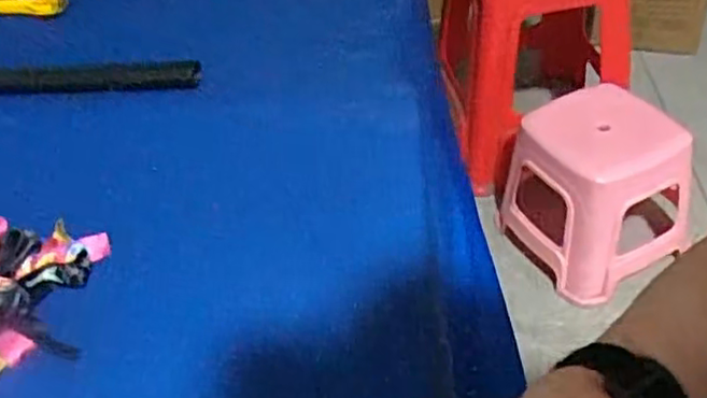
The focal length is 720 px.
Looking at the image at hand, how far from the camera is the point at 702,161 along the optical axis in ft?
5.346

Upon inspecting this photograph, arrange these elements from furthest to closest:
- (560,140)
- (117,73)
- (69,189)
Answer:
1. (560,140)
2. (69,189)
3. (117,73)

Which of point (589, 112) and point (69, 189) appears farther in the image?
point (589, 112)

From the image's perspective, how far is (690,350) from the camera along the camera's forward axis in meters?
0.318

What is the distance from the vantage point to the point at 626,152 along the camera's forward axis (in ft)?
4.048

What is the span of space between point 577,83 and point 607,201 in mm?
771

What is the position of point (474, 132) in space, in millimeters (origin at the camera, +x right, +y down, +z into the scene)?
(255, -140, 1492)

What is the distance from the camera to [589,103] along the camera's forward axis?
129.8 centimetres

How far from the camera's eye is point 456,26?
1.335 meters

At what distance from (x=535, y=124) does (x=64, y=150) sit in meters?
0.839

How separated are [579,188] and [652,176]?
0.432 feet

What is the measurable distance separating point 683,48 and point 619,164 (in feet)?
3.099

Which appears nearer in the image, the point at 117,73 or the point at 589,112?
the point at 117,73

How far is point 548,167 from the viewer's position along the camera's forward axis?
4.092 ft

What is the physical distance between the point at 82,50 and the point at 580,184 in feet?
2.687

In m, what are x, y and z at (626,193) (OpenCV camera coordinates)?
(0.478, -0.011, 1.230)

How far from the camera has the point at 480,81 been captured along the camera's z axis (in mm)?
1443

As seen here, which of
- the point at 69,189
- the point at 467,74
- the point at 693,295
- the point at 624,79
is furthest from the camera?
the point at 624,79

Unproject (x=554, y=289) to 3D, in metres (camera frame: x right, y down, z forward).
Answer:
(0.381, 0.170, 1.347)

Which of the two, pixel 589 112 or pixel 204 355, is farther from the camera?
pixel 589 112

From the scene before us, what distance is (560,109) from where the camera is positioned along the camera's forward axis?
1.312 meters

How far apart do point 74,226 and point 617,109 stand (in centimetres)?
96.1

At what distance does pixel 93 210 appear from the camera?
0.770 metres
